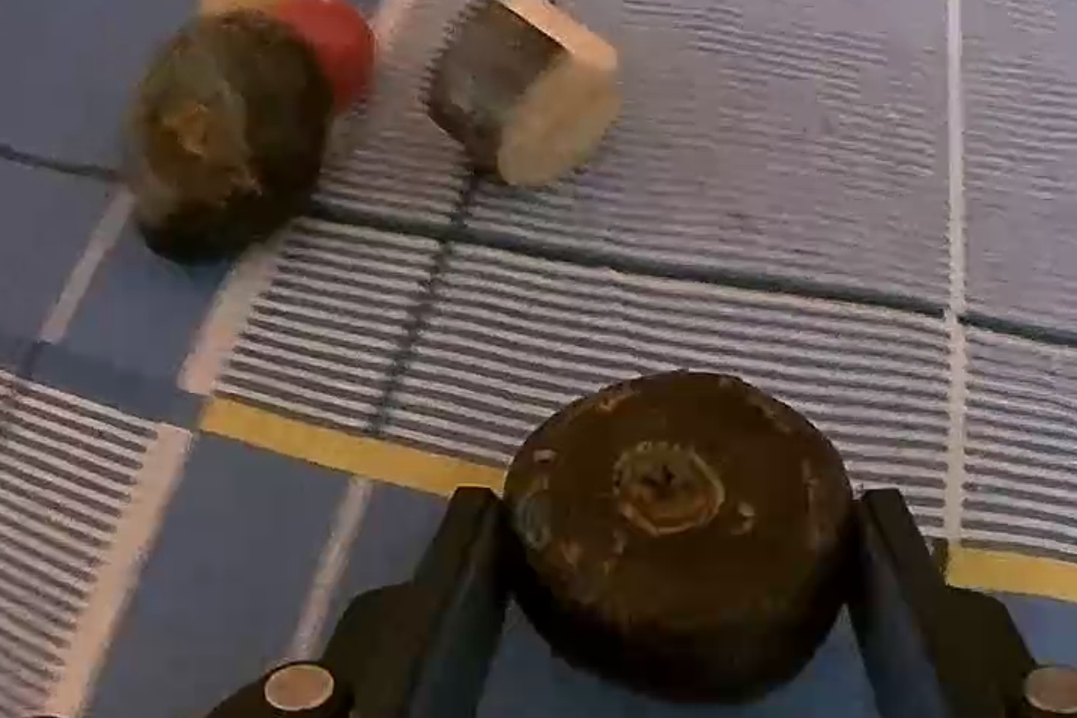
* **the dark round fruit seen at (679, 539) width across (cm):** 4.3
* **point-to-point distance the dark lumpy fruit seen at (230, 131)–the cut chunk seen at (531, 95) (cm):** 5.6
